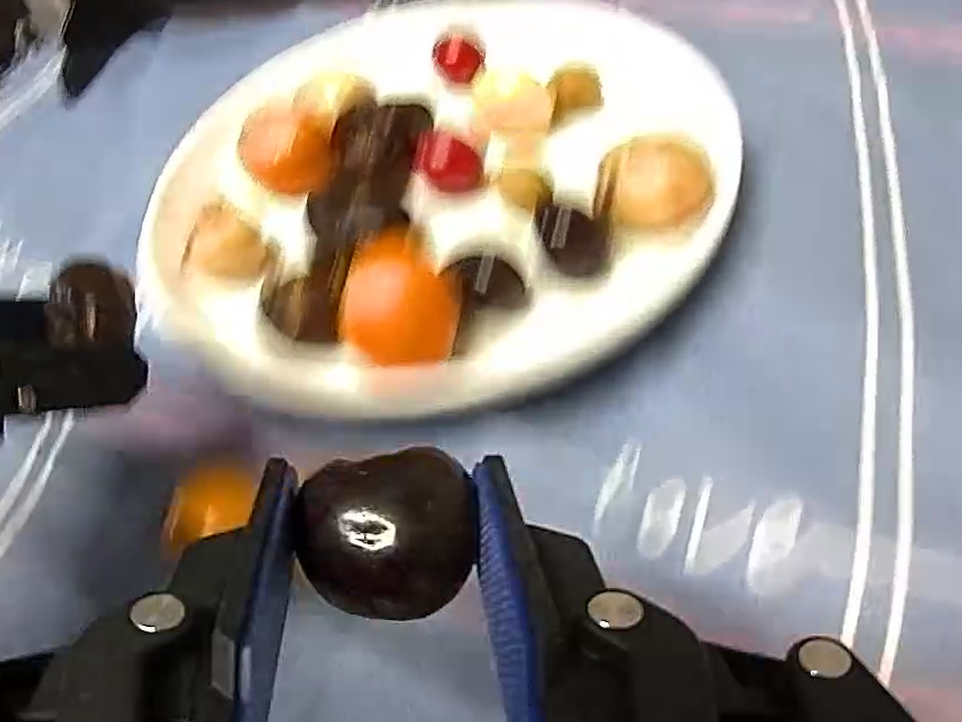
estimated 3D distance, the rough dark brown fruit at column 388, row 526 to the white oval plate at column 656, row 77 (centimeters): 26.2
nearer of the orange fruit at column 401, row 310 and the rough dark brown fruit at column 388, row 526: rough dark brown fruit
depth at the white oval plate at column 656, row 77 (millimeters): 294
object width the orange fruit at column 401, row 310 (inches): 1.5
